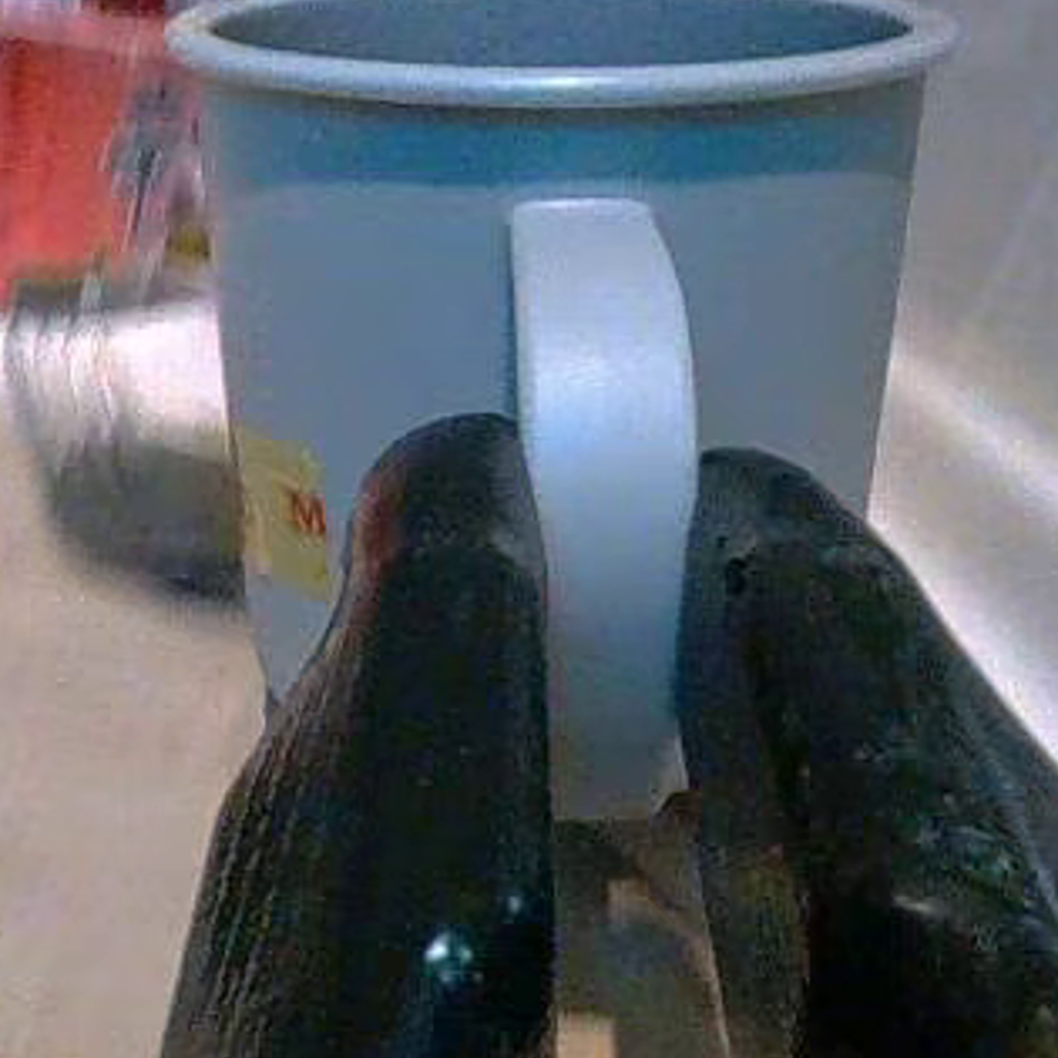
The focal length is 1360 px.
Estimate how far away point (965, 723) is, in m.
0.066
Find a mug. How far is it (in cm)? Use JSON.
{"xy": [596, 213], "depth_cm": 11.7}
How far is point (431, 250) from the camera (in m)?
0.126
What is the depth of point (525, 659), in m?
0.069
